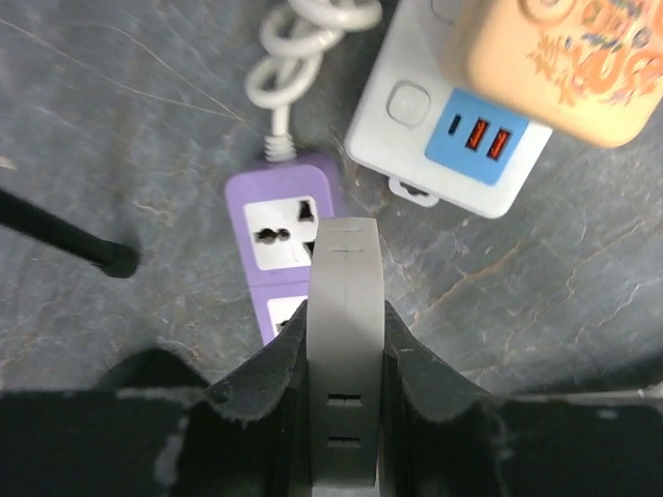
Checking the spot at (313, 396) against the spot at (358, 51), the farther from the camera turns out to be the spot at (358, 51).
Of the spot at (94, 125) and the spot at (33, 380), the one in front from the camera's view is the spot at (94, 125).
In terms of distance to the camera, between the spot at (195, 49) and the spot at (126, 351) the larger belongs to the spot at (126, 351).
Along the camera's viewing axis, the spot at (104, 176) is 9.7 inches out.
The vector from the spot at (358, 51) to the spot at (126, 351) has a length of 8.9 inches.
